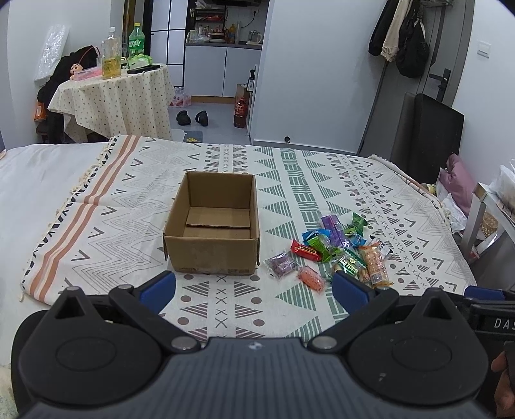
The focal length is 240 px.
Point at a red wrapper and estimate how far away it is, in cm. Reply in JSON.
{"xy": [306, 252], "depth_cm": 47.4}
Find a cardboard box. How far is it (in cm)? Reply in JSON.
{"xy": [211, 228], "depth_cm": 51.0}
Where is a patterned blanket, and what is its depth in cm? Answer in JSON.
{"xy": [104, 240], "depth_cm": 44.9}
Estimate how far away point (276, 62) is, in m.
1.458
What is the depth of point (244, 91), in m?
2.045
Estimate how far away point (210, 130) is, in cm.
202.9
